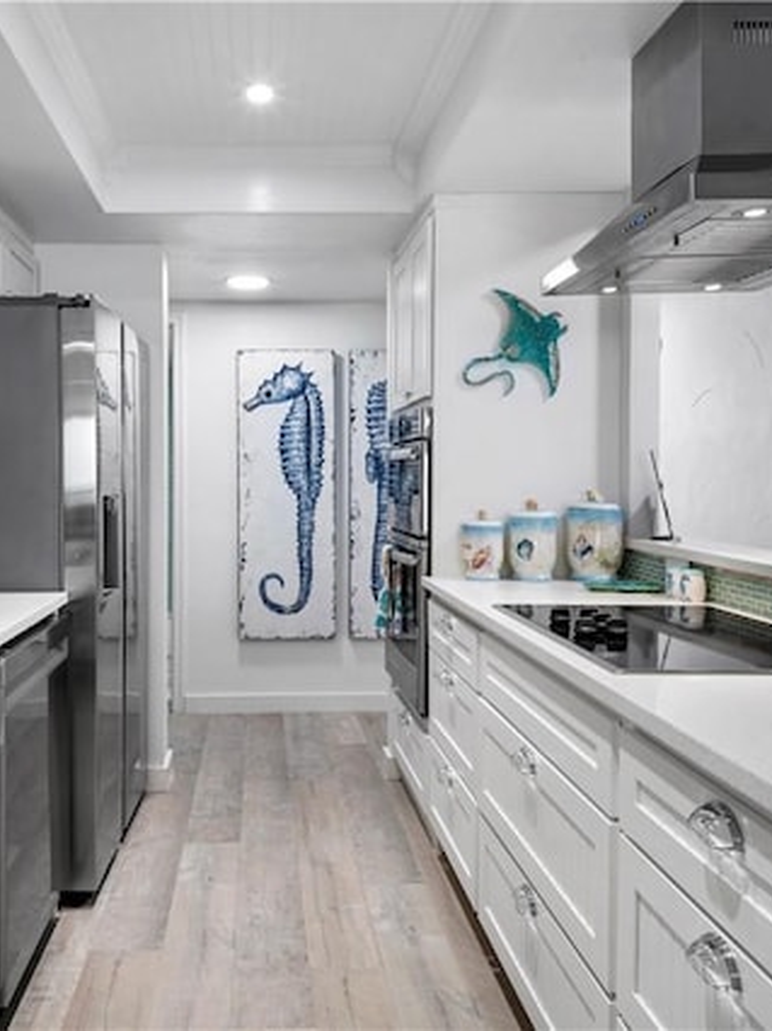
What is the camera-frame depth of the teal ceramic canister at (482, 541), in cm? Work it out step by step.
Opposite edges: (481, 511), (480, 579)
Physical size across the view ≈ 23.3 cm
Apparent size = sqrt((481 - 480)^2 + (579 - 511)^2) = 68 px
Focal length ≈ 910 px
Distance = focal length * physical size / apparent size = 910 * 23.3 / 68 = 311.8 cm
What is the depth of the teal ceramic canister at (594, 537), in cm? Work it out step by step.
Opposite edges: (593, 491), (593, 583)
Physical size across the view ≈ 30.7 cm
Apparent size = 583 - 491 = 92 px
Distance = focal length * physical size / apparent size = 910 * 30.7 / 92 = 303.7 cm
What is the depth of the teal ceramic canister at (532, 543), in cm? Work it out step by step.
Opposite edges: (532, 505), (532, 581)
Physical size across the view ≈ 25.7 cm
Apparent size = 581 - 505 = 76 px
Distance = focal length * physical size / apparent size = 910 * 25.7 / 76 = 307.7 cm
